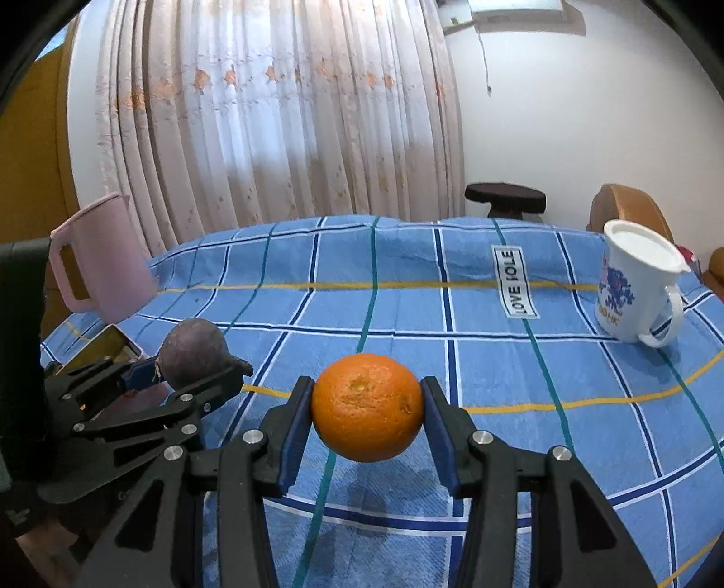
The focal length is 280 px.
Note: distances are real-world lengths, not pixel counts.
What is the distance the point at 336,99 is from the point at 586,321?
145.6 cm

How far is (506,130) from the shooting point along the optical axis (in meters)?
1.706

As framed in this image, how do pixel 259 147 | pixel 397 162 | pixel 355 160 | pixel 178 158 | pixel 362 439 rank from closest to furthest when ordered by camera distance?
pixel 362 439 → pixel 178 158 → pixel 259 147 → pixel 355 160 → pixel 397 162

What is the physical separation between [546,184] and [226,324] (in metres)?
2.438

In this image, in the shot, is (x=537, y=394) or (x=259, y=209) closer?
(x=537, y=394)

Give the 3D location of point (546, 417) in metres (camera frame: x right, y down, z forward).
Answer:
(0.121, 0.071, 0.146)

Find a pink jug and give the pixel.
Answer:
(102,263)

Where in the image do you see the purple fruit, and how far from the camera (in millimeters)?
(192, 346), 134 millimeters

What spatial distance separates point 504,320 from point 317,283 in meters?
0.212

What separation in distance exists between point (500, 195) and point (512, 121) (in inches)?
32.48

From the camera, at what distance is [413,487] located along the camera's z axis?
129 millimetres

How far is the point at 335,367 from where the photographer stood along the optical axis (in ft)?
0.356

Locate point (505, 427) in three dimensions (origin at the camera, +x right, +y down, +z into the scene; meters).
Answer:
(0.089, 0.074, 0.149)

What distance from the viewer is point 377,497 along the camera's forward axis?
127 mm

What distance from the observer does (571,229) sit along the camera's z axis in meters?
0.271

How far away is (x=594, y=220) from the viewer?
1.234m

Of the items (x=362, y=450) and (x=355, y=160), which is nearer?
(x=362, y=450)

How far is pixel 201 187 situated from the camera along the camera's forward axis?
0.890 meters

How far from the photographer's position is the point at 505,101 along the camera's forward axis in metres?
1.556
